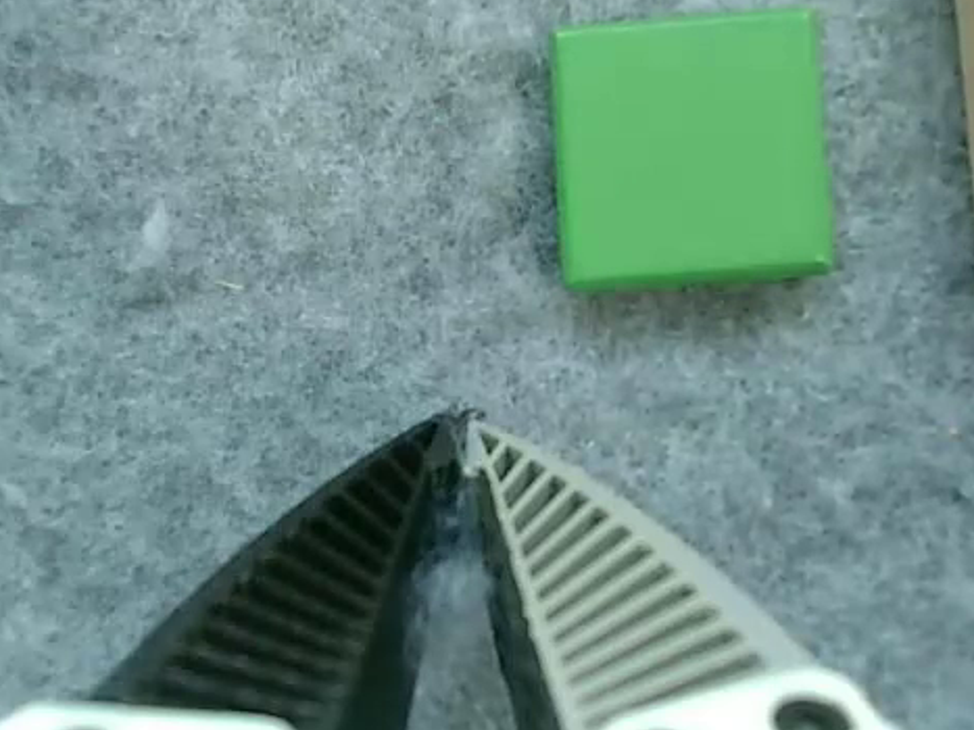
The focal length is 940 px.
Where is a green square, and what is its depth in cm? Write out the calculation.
Position in the image: (693, 147)
Edges: (555, 156), (824, 141)
Apparent span = √((824 − 555)² + (156 − 141)²) = 269 px
Actual span ≈ 3.4 cm
Depth = focal length × actual span ÷ apparent span = 940 × 3.4 ÷ 269 = 11.9 cm
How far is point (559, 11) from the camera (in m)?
0.134
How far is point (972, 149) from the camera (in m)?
0.123
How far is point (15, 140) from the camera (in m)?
0.142
